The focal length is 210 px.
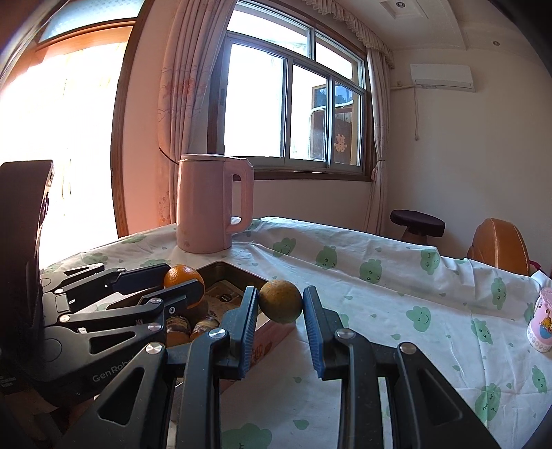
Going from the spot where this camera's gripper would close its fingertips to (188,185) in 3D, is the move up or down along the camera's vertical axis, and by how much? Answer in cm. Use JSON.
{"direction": "up", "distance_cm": 14.8}

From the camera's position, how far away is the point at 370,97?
1.824 metres

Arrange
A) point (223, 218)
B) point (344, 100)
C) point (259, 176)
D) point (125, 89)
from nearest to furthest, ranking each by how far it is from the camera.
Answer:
1. point (223, 218)
2. point (125, 89)
3. point (259, 176)
4. point (344, 100)

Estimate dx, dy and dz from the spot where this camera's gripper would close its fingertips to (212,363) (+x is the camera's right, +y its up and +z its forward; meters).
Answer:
(-0.024, -0.007, -0.067)

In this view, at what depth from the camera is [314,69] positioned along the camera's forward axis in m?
1.393

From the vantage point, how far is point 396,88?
1.788 meters

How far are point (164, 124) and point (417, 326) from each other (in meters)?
1.158

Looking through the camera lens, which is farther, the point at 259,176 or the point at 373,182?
the point at 373,182

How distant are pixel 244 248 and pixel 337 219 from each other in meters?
1.638

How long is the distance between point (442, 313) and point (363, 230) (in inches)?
84.49

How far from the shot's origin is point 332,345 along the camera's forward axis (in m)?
0.074

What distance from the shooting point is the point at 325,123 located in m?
1.696

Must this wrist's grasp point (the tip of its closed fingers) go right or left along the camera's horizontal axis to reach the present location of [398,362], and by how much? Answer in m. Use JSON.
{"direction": "right", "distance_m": 0.043}

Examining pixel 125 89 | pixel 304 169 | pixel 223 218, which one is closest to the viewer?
pixel 223 218

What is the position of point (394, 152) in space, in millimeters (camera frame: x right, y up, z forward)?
(1378, 1019, 2107)

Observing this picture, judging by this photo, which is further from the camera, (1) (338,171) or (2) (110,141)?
(1) (338,171)

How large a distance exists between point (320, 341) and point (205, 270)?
0.264 metres

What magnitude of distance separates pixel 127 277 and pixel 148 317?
0.204 feet

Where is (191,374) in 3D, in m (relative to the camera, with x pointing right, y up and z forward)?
(-0.028, -0.044, 0.054)

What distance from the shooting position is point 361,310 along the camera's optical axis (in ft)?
0.926

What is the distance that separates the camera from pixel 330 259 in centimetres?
41.2

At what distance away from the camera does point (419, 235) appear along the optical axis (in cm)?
170.1

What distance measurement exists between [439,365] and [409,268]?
205 mm

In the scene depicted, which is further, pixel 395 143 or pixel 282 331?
pixel 395 143

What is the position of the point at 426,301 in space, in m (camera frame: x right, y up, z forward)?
(0.258, -0.110, 0.290)

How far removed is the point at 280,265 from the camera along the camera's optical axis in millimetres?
404

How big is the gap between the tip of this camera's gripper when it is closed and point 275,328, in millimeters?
102
